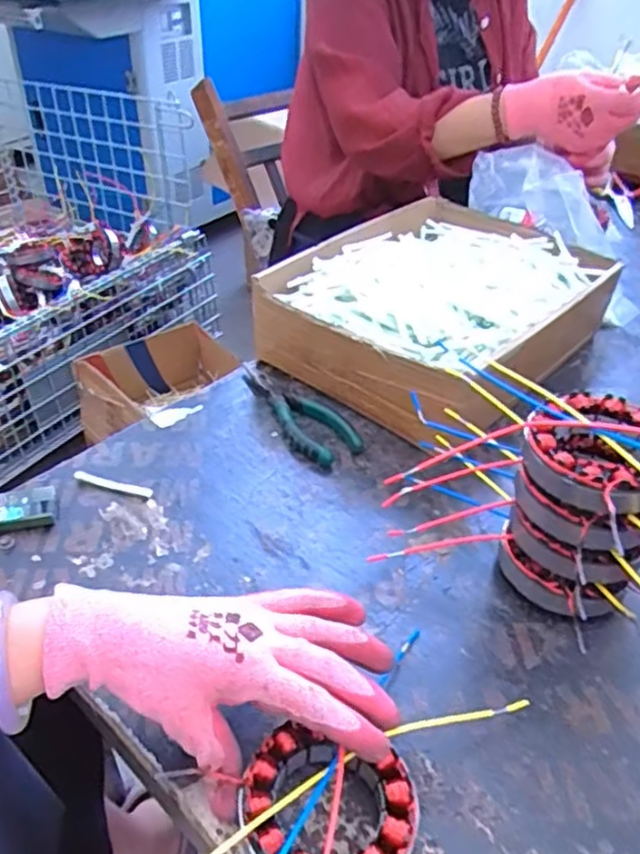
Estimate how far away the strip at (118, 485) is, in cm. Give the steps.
Edges: (73, 475), (153, 496)
Physical size across the line of sight ~ 6.7 cm
Apparent size = sqrt((153 - 73)**2 + (496 - 475)**2) = 83 px
Focal length ~ 670 px
Distance from the camera = focal length * physical size / apparent size = 670 * 6.7 / 83 = 54.1 cm
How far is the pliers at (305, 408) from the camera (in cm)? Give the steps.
Edges: (244, 370), (363, 451)
Physical size across the line of sight ~ 13.2 cm
Apparent size = sqrt((363 - 244)**2 + (451 - 370)**2) = 144 px
Distance from the camera = focal length * physical size / apparent size = 670 * 13.2 / 144 = 61.4 cm
